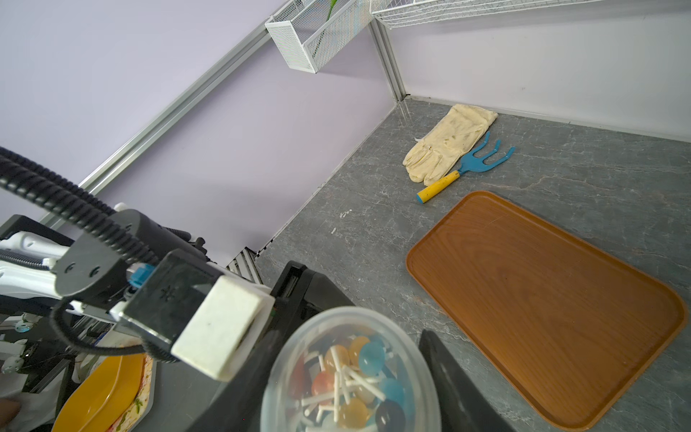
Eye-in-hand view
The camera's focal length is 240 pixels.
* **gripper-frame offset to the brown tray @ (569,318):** 12.0 inches right; 7.3 inches down; 6.9 inches forward
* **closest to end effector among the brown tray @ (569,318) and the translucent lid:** the translucent lid
